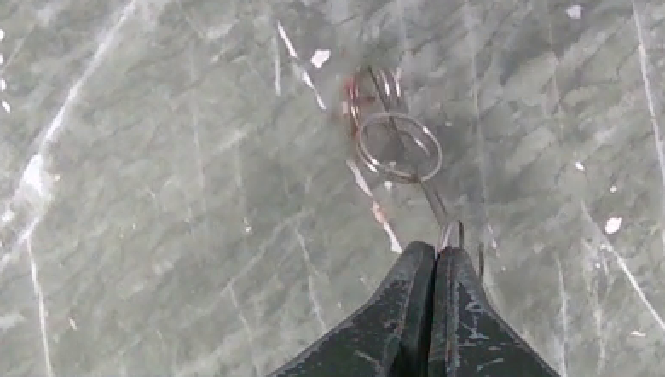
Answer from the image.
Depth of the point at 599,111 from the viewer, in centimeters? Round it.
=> About 30 centimeters
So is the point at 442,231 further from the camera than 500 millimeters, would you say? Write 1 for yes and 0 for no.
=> 0
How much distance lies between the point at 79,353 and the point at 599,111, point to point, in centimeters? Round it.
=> About 23 centimeters
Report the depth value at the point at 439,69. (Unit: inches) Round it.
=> About 12 inches
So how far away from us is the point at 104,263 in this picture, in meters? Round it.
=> About 0.31 meters
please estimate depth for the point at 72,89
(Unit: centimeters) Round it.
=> About 32 centimeters
